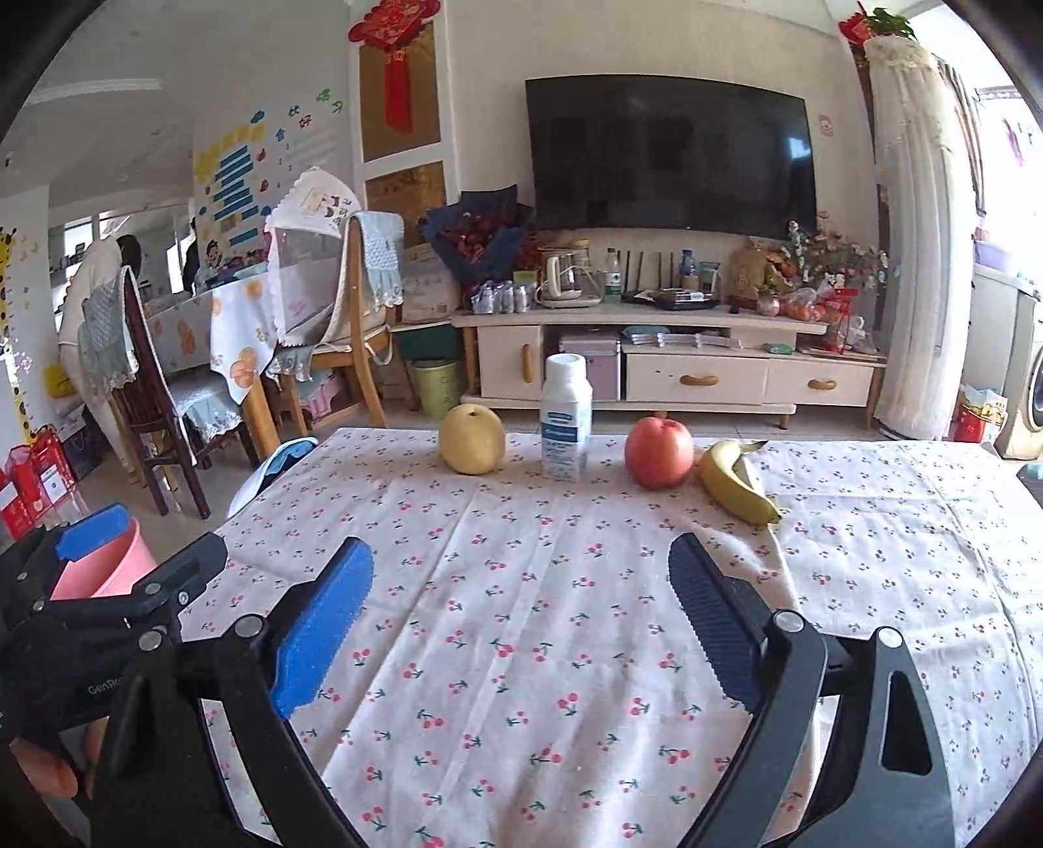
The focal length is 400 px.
Query: Numbering the items starting from the image's right edge, which gets number 1, the banana or the yellow pear?
A) the banana
B) the yellow pear
Result: A)
Query: With x counting up from the image's left edge, would assigning the red apple's x to the yellow pear by mistake give an x that is too large or too small?
A) too small
B) too large
Result: B)
Query: Suppose the lens faces south horizontally: is the banana more to the east or west of the image centre?
A) east
B) west
Result: B)
